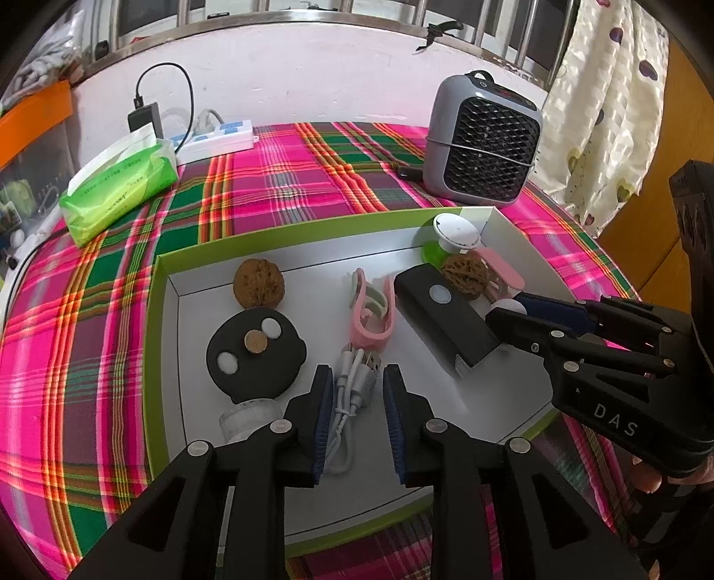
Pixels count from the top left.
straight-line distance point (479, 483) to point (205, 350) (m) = 0.135
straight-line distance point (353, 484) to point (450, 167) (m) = 0.252
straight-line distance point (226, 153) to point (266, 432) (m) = 0.344
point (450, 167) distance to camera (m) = 0.220
